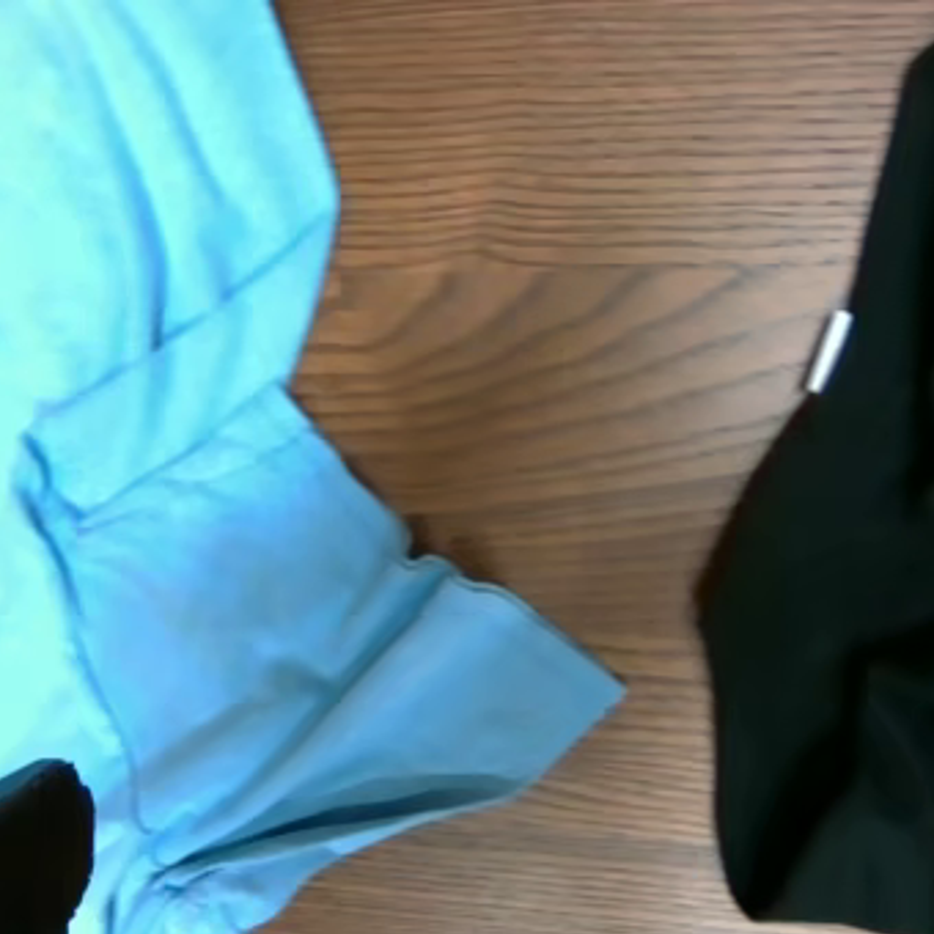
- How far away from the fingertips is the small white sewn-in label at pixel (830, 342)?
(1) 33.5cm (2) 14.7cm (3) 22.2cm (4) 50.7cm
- (3) 22.2cm
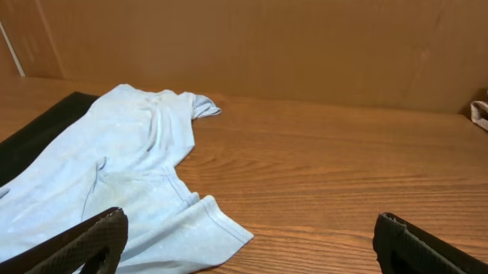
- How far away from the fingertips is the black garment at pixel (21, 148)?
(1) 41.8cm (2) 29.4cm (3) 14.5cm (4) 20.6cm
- (1) 41.8cm
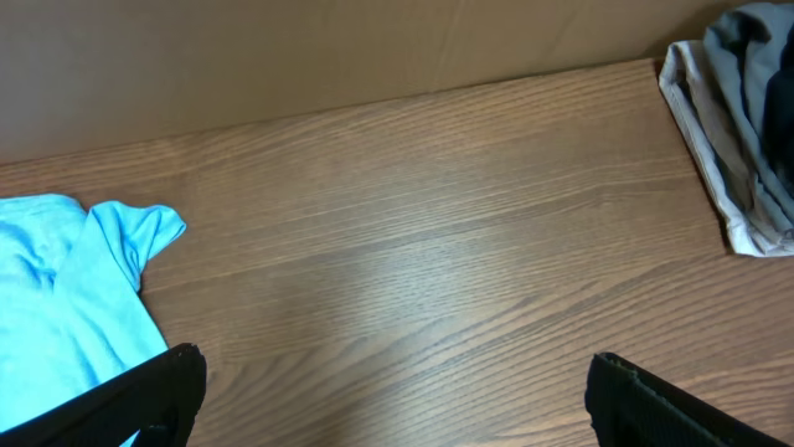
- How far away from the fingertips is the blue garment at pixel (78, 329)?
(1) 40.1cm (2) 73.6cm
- (1) 40.1cm
